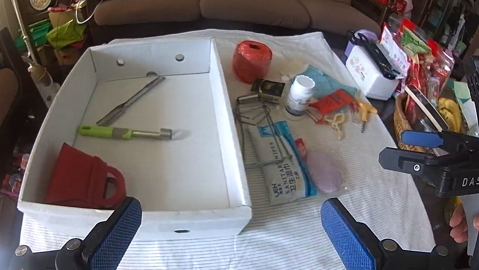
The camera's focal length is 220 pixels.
If the goal is to get the pale purple pouch farther from the photo's vertical midline, should I tap its left or right side?
=> left
If you spun the picture half a turn, which of the steel file or the pale purple pouch would sit higher in the frame?
=> the pale purple pouch
To drag the sanitary wipes pack away from the steel file, should I pull it rightward in the picture?
=> yes
If the pale purple pouch were pushed directly away from the centre of the photo, which way would it move in the image, right or left?
=> right
Pushing the red bag located at column 84, row 178 from its right side in the image, would it travel toward the edge or the middle of the photo?
=> the edge
Which thirds line would the green-handled corer have to cross the centre of the frame to reach: right or left?
=> right
